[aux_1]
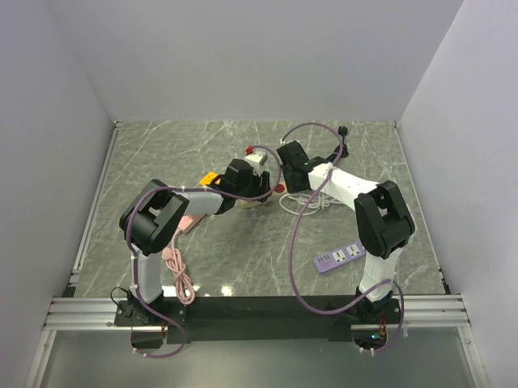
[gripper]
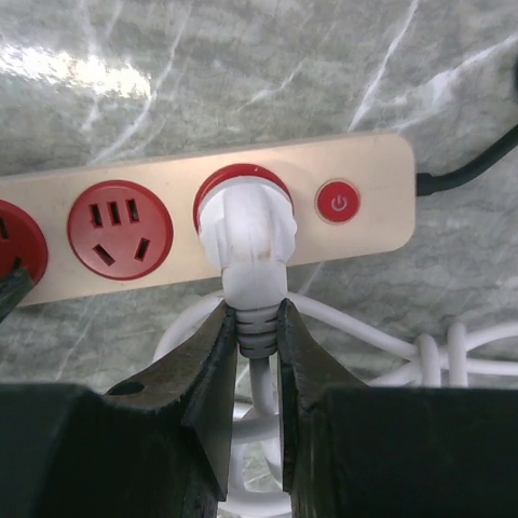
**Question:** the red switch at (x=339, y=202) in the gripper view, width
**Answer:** 1.6 cm

